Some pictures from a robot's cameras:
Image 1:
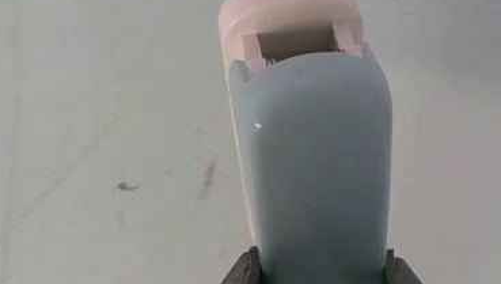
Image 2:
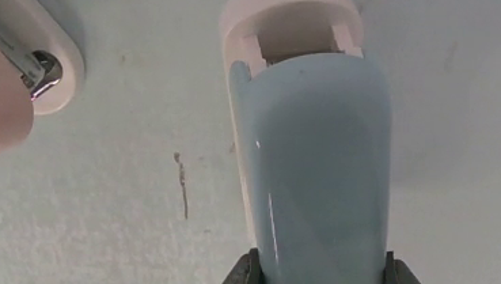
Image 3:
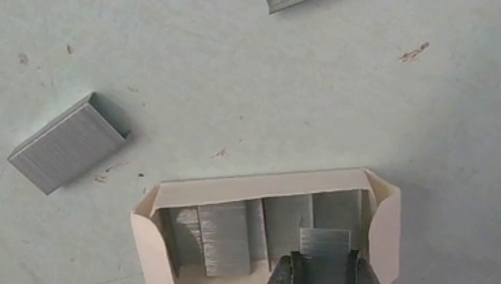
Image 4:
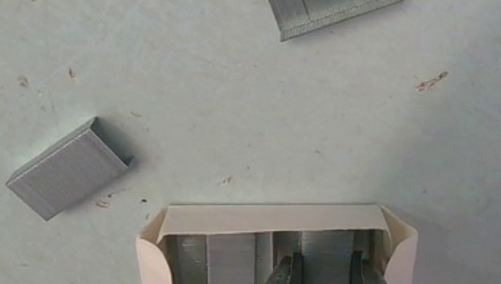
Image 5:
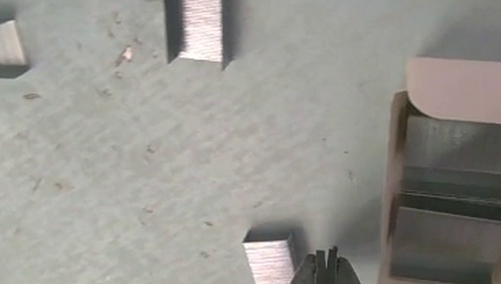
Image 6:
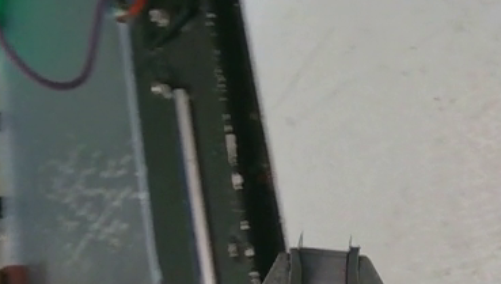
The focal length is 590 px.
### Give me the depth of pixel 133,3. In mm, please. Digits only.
515

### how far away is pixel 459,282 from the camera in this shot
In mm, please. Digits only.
251

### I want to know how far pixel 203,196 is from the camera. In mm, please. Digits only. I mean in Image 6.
427

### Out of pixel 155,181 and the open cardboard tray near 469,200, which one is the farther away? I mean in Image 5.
pixel 155,181

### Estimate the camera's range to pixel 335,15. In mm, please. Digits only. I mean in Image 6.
334

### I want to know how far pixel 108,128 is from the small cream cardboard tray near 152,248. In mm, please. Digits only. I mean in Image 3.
31

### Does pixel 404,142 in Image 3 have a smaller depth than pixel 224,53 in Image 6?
yes

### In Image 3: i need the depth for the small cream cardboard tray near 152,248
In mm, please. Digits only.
147

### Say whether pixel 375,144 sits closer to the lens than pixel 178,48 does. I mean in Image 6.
yes

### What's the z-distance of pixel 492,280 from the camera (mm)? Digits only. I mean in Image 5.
133

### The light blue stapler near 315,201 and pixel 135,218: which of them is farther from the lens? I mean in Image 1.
pixel 135,218

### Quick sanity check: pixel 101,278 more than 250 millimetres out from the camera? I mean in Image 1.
yes

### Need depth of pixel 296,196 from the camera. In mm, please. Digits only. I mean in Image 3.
156

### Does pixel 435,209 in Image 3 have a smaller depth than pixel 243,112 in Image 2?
no

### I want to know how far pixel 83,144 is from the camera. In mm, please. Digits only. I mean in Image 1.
332

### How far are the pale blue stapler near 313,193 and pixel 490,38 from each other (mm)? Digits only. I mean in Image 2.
90

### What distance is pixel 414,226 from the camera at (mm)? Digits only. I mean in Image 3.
161

